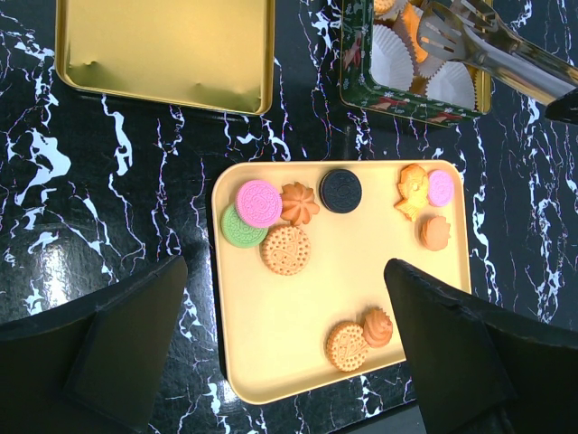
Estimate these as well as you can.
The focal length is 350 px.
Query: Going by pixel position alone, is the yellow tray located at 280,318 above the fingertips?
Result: No.
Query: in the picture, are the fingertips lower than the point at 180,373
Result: No.
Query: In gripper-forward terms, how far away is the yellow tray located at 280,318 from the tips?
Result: 66 millimetres.
